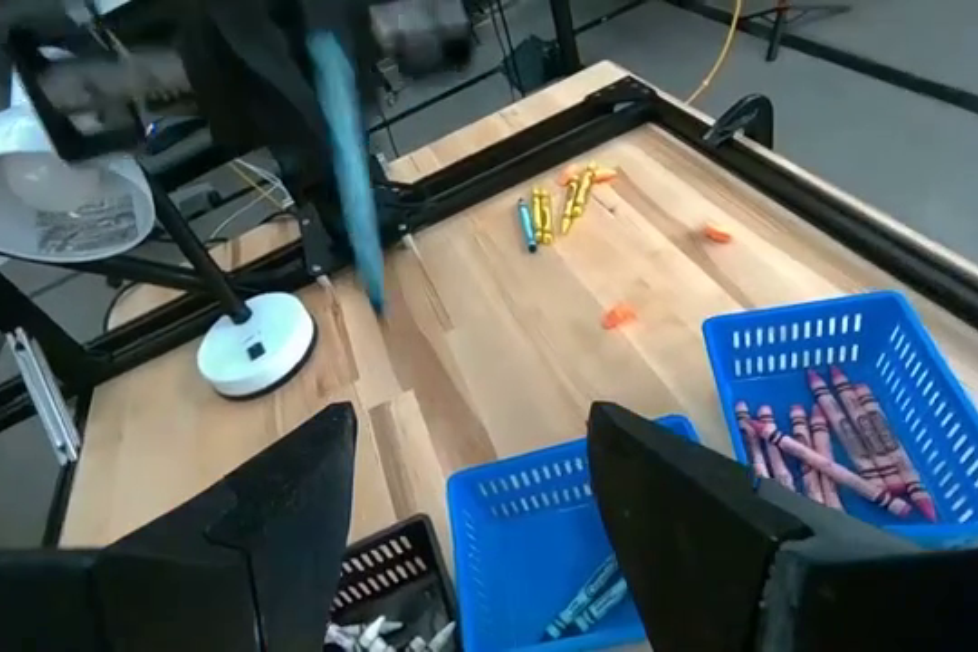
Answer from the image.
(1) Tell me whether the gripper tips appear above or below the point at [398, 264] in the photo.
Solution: below
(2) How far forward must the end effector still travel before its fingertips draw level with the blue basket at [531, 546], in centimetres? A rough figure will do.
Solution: 21
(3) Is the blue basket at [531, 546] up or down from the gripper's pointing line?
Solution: down
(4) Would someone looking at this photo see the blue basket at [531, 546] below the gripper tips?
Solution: yes
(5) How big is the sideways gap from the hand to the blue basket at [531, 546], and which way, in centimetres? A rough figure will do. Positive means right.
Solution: +6
